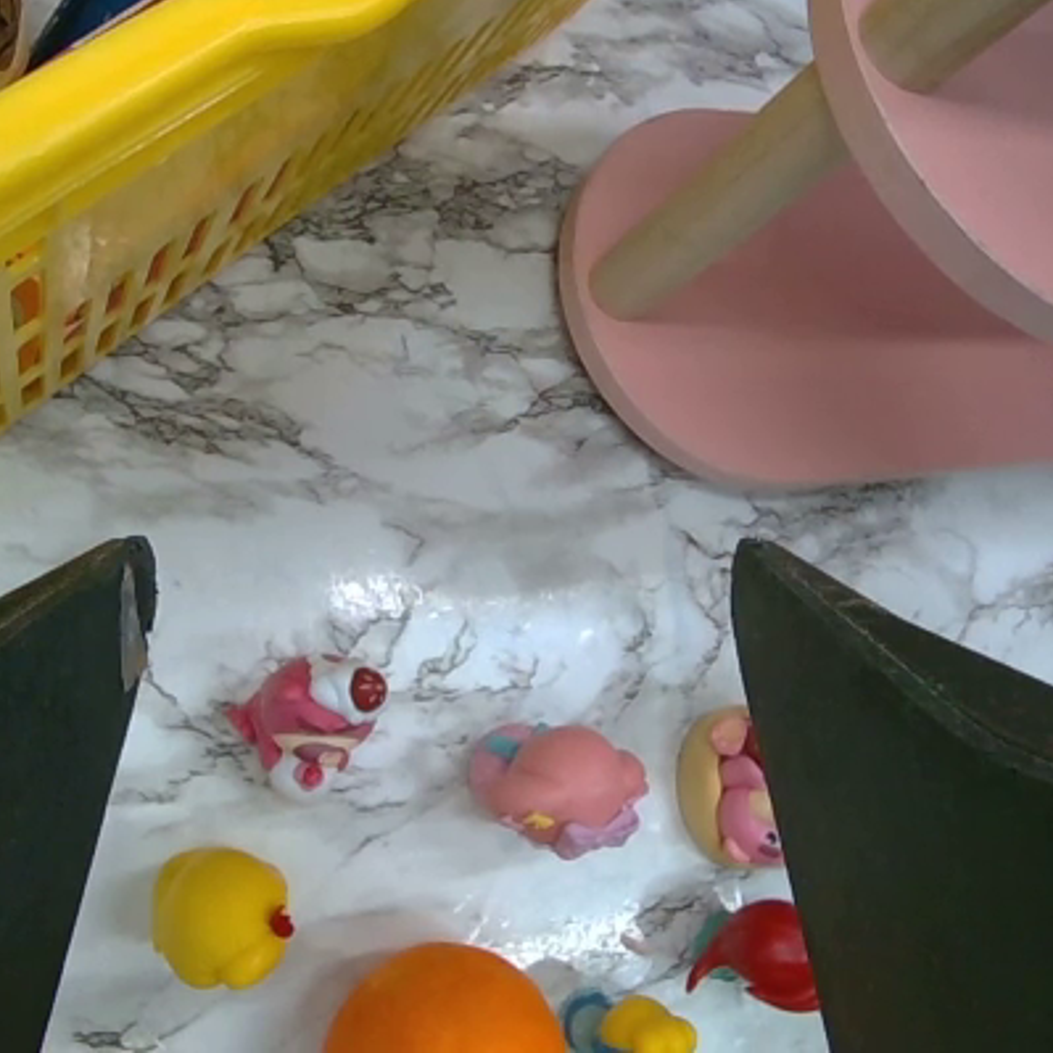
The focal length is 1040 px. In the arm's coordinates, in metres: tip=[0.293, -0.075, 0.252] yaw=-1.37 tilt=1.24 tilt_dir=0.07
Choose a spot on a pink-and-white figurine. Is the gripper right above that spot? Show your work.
Pink-and-white figurine: at (307, 716)
Going straight down, the gripper lands at: (218, 701)
Gap right in the image ≈ 0.021 m
Gap up in the image ≈ -0.008 m
Image right, in the arm's axes = (cos(yaw), sin(yaw)) = (cos(-1.37), sin(-1.37)) = (0.199, -0.980)
Image up, in the arm's axes = (-sin(yaw), cos(yaw)) = (0.980, 0.199)
Move = gap right * image right + gap up * image up = 0.021 * (0.199, -0.980) + (-0.008) * (0.980, 0.199) = (-0.004, -0.022) m
Goal = tip + move = (0.293, -0.075) + (-0.004, -0.022) = (0.289, -0.097) m
Length of the move = sqrt((-0.004)^2 + (-0.022)^2) = 0.022 m
Lined up (within 0.02 m)? 0.022 >= 0.02, so no
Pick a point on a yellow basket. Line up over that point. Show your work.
Yellow basket: at (32, 233)
Going straight down, the gripper lands at: (218, 701)
Gap right in the image ≈ -0.061 m
Gap up in the image ≈ 0.047 m
Image right, in the arm's axes = (cos(yaw), sin(yaw)) = (cos(-1.37), sin(-1.37)) = (0.199, -0.980)
Image up, in the arm's axes = (-sin(yaw), cos(yaw)) = (0.980, 0.199)
Move = gap right * image right + gap up * image up = -0.061 * (0.199, -0.980) + 0.047 * (0.980, 0.199) = (0.034, 0.069) m
Goal = tip + move = (0.293, -0.075) + (0.034, 0.069) = (0.327, -0.006) m
Length of the move = sqrt(0.034^2 + 0.069^2) = 0.077 m
Lined up before moving (within 0.02 m)? 0.077 >= 0.02, so no
